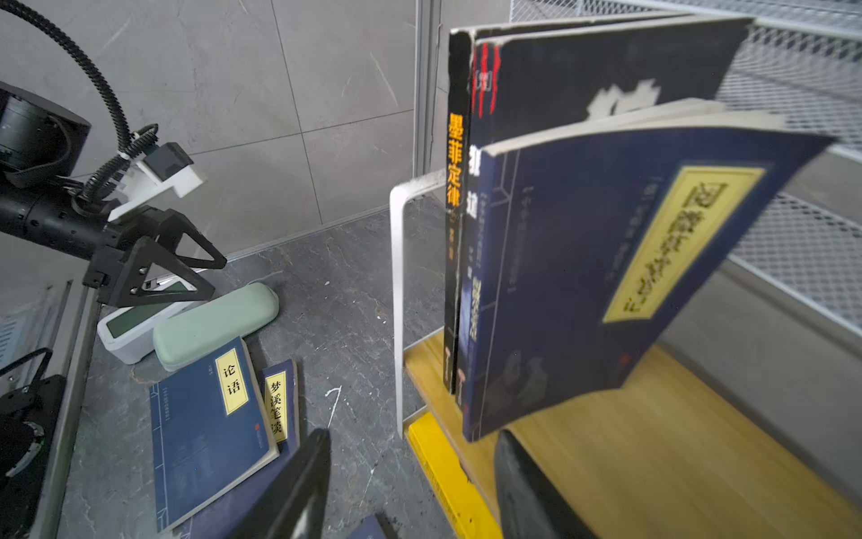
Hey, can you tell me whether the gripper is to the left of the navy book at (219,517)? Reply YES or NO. NO
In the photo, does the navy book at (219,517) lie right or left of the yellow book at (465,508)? Left
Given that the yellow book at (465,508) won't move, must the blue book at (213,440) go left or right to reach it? Right
